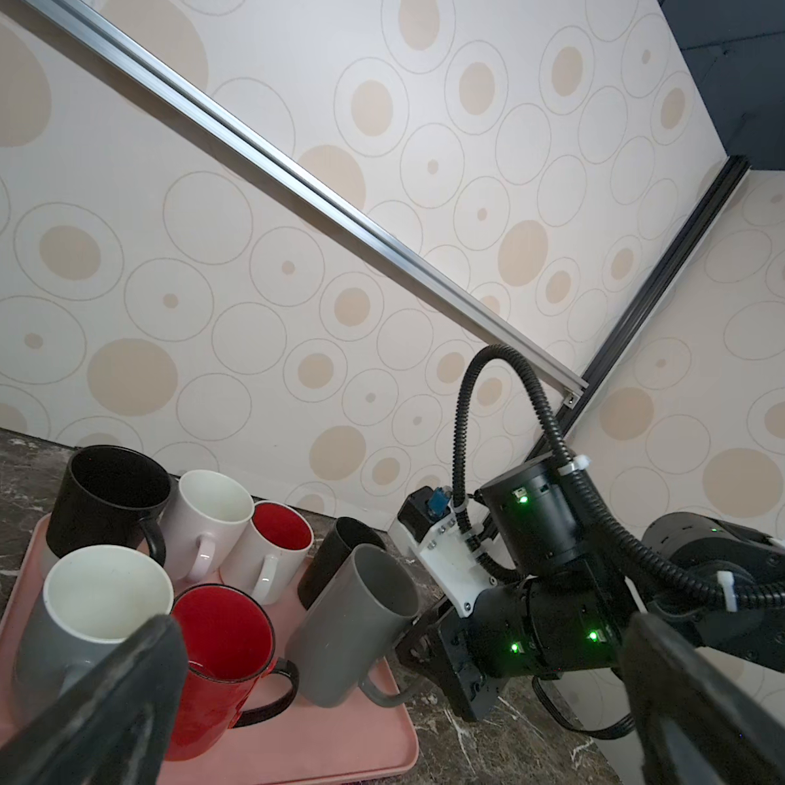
Find the offset of the pink tray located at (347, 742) from the fingertip point, expressed in the gripper frame.
a. left: 0.052 m, down: 0.391 m, forward: 0.175 m
b. left: 0.052 m, up: 0.391 m, forward: 0.175 m
c. right: 0.052 m, down: 0.391 m, forward: 0.175 m
d. right: 0.052 m, up: 0.391 m, forward: 0.175 m
a
Find the offset of the handle located at (285, 668) from the fingertip point, expressed in the gripper frame.
a. right: 0.098 m, down: 0.281 m, forward: 0.174 m
b. left: 0.098 m, down: 0.281 m, forward: 0.174 m
c. left: 0.098 m, up: 0.281 m, forward: 0.174 m
d. right: 0.098 m, up: 0.281 m, forward: 0.174 m
b
How deep is the white mug located at (263, 562) relative to the fingertips, in the gripper's pointing direction?
a. 0.134 m
b. 0.282 m
c. 0.592 m
d. 1.243 m
b
Measure the sideways offset of the white mug located at (263, 562) from the jaws.
a. left: 0.146 m
b. right: 0.146 m
a
How far does the black cup located at (115, 486) sit from the gripper fingertips?
a. 0.274 m
b. 0.440 m
c. 0.707 m
d. 0.170 m
b
